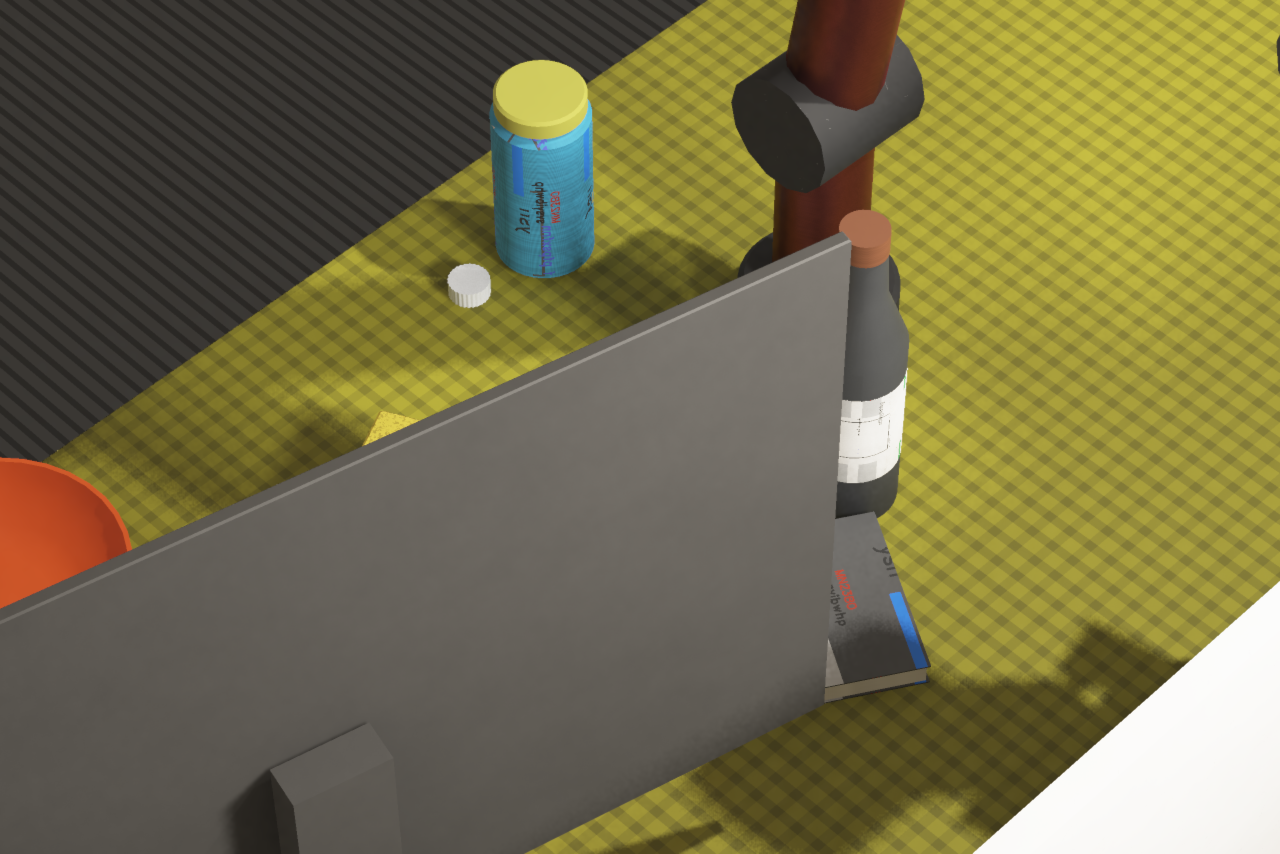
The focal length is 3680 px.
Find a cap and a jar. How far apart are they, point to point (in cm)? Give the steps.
Cap: pixel (469, 285), depth ≈ 236.6 cm
Jar: pixel (542, 169), depth ≈ 230.3 cm
Gap in the image plane ≈ 8.5 cm
Depth gap = 236.6 − 230.3 = 6.3 cm
Straight-line distance = √(gap in the image plane² + depth gap²) = √(8.5² + 6.3²) = 10.6 cm
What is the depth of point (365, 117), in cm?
380.3
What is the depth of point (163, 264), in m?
3.669
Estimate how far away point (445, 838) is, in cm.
192.5
